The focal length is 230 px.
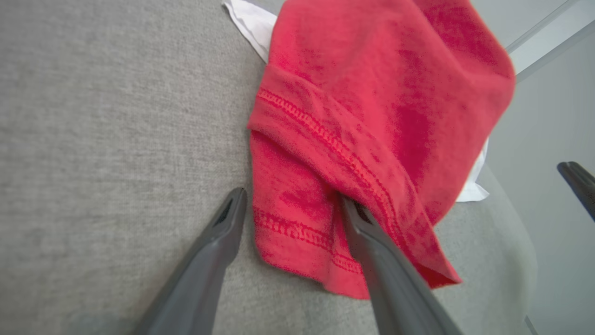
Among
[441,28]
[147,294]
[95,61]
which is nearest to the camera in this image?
[147,294]

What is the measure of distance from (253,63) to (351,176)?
112 mm

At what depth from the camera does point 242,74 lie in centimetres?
14.1

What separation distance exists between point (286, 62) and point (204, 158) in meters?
0.063

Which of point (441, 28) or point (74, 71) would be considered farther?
point (441, 28)

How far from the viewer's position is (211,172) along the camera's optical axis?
9.7 centimetres

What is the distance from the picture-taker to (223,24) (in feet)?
0.509

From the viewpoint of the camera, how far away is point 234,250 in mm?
85

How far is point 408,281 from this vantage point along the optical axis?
0.201 ft

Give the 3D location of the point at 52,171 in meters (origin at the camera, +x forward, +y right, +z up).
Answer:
(0.066, -0.075, 0.002)

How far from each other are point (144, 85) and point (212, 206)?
6.1cm

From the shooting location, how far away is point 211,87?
4.74 inches

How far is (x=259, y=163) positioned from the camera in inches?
4.03

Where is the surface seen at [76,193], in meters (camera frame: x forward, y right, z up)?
(0.067, -0.068, -0.005)

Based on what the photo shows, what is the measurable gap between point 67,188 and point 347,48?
127mm

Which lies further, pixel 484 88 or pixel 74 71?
pixel 484 88

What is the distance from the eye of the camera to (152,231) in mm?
75

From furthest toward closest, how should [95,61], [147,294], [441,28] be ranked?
[441,28], [95,61], [147,294]

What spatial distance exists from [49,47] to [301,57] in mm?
104

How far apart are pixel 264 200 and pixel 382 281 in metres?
0.053

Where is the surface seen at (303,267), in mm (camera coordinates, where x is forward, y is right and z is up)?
(91, 2, -36)

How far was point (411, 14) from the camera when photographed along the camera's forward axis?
0.107m

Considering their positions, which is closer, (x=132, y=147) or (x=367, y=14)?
(x=132, y=147)
